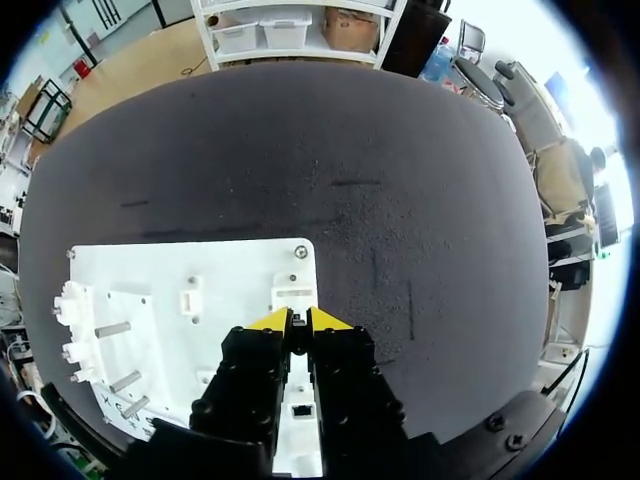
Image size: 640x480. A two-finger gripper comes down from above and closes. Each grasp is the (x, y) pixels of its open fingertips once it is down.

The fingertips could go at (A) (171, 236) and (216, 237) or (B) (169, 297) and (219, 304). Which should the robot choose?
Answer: B

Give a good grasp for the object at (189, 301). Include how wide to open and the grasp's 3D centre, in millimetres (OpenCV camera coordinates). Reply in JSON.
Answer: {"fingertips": [[175, 297], [212, 303]], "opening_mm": 34, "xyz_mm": [-87, 51, 138]}

